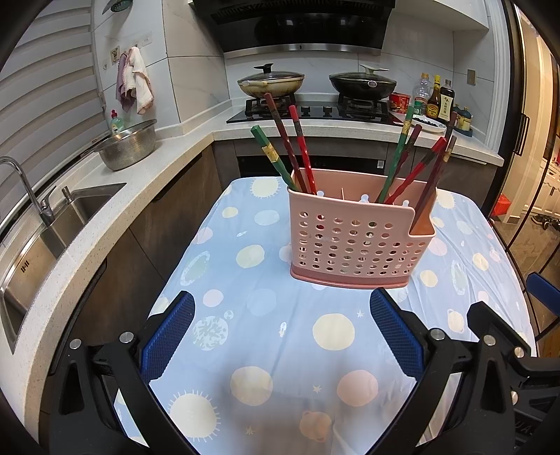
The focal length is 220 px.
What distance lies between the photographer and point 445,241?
334 millimetres

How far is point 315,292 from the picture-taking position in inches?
11.49

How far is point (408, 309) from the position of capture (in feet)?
0.82

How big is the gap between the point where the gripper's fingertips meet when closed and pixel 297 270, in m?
0.18

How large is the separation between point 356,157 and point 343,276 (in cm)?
61.4

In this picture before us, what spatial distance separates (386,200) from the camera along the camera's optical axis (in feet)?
0.79

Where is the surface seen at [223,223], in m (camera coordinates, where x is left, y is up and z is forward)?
(0.112, 0.007, 0.412)

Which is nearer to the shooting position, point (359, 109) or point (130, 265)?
point (130, 265)

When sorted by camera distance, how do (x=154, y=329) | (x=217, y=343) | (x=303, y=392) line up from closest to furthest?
(x=154, y=329) < (x=303, y=392) < (x=217, y=343)

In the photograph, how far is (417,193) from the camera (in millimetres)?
239

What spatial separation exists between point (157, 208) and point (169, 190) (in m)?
0.07

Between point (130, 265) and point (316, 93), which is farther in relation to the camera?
point (316, 93)

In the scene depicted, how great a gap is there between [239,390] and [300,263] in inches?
7.34

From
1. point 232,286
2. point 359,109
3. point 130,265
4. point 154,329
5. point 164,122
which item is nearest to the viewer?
point 154,329

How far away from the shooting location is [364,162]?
76.7 cm

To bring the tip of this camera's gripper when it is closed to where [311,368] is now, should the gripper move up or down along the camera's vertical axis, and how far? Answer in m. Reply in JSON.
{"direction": "down", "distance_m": 0.130}

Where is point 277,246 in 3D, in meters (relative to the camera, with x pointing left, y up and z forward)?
(0.005, -0.032, 0.360)

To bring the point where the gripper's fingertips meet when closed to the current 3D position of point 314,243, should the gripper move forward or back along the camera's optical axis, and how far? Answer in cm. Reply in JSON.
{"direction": "forward", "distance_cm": 12.6}

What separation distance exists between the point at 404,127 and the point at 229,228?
336 mm

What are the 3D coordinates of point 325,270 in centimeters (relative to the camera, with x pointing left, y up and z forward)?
(-6.1, -5.8, 28.4)

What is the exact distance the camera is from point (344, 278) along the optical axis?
0.937ft

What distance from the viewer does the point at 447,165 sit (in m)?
0.67

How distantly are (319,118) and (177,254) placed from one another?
718 millimetres

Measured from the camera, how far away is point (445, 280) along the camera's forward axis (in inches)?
10.73

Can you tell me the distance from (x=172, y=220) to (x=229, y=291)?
40.8 cm

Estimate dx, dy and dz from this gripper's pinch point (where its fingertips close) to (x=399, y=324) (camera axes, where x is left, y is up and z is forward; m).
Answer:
(-0.047, -0.004, -0.060)
